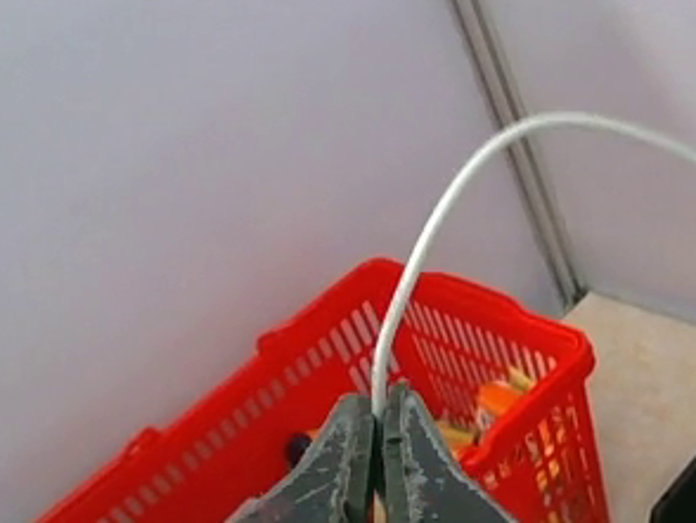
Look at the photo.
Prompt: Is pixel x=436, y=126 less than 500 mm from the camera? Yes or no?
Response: no

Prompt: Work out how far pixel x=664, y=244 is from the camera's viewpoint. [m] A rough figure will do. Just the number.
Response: 1.03

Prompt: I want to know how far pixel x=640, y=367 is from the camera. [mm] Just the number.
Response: 1025

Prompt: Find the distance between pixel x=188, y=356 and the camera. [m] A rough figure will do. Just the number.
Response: 0.93

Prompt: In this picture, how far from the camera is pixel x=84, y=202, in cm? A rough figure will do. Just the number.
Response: 84

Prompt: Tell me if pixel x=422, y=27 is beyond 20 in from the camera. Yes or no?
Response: yes

